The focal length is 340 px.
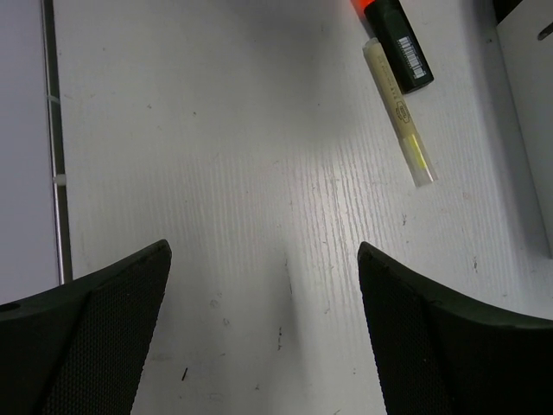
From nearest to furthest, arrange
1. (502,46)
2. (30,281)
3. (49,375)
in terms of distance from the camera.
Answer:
(49,375) < (30,281) < (502,46)

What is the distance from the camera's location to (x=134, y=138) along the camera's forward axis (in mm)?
255

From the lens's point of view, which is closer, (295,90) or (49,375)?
(49,375)

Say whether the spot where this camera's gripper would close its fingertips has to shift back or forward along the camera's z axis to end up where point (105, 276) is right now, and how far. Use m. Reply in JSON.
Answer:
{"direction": "back", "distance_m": 0.048}

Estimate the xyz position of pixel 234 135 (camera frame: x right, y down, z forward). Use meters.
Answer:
(-0.032, -0.059, 0.256)

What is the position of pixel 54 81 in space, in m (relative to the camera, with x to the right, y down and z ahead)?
(-0.172, -0.101, 0.259)

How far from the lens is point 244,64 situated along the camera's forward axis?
262 mm

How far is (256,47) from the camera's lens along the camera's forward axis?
0.866 feet

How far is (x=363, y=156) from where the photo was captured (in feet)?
0.84

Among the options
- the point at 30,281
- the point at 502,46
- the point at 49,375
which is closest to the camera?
the point at 49,375

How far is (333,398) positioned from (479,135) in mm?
225

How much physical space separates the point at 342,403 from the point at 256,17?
298mm

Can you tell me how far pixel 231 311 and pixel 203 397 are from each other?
2.45 inches

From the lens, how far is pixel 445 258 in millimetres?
249

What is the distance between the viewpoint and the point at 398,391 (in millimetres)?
99

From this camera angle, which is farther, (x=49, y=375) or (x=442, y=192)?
(x=442, y=192)

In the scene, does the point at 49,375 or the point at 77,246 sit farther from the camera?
the point at 77,246

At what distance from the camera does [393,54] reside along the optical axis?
0.26m

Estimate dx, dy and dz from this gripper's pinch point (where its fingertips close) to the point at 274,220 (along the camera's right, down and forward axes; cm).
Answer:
(0.5, -1.1, 10.1)

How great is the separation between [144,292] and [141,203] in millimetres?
144

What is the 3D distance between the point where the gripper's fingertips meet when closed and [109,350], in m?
0.07

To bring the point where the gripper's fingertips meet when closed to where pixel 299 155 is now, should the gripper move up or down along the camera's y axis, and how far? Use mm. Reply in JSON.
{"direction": "up", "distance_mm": 60}

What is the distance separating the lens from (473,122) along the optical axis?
0.26m

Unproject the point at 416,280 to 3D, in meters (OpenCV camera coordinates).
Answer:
(0.042, 0.020, 0.101)

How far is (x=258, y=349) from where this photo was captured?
0.24 m

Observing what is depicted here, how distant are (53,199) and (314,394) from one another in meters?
0.24

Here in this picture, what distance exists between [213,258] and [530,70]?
26.6 cm
